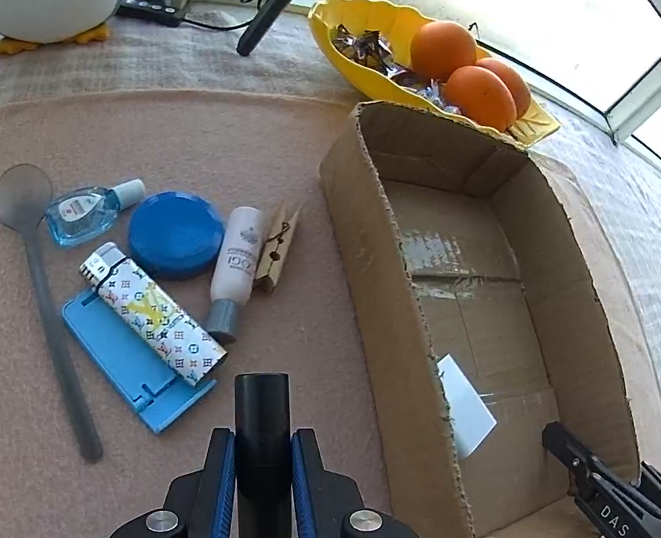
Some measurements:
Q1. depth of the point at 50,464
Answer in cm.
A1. 13.1

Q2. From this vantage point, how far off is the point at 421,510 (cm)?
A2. 15.5

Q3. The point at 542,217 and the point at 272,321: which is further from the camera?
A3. point at 542,217

